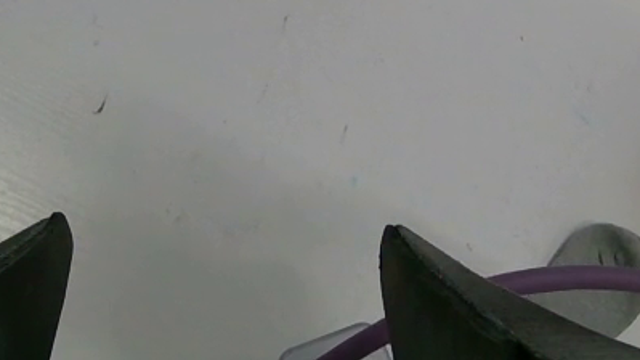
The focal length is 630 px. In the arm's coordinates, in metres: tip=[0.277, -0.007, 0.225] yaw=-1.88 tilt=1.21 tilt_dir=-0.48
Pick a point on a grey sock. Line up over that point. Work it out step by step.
Grey sock: at (595, 245)
Spot straight below the gripper: (70, 296)
Error right in the picture ≈ 0.400 m
Error up in the picture ≈ 0.057 m
Picture right, in the arm's axes = (cos(yaw), sin(yaw)) = (cos(-1.88), sin(-1.88)) = (-0.304, -0.953)
Picture up, in the arm's axes = (-sin(yaw), cos(yaw)) = (0.953, -0.304)
Move = error right × picture right + error up × picture up = 0.400 × (-0.304, -0.953) + 0.057 × (0.953, -0.304) = (-0.067, -0.399) m
New position = tip + move = (0.277, -0.007) + (-0.067, -0.399) = (0.210, -0.406) m
Distance to move = √((-0.067)² + (-0.399)²) = 0.405 m
Lined up before the move (within 0.02 m)? 0.405 ≥ 0.02, so no
